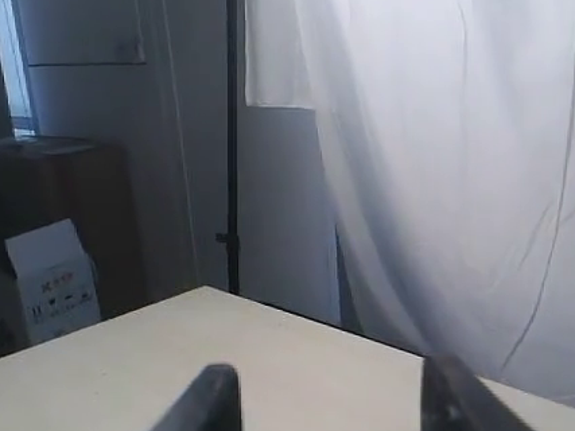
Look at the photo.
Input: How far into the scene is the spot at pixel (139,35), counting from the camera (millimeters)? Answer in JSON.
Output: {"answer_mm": 2150}
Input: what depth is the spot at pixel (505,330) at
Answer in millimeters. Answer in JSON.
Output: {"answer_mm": 1029}
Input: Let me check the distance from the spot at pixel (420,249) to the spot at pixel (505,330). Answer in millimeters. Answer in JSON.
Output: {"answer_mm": 195}
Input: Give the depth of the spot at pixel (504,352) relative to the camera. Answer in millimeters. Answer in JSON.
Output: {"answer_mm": 1040}
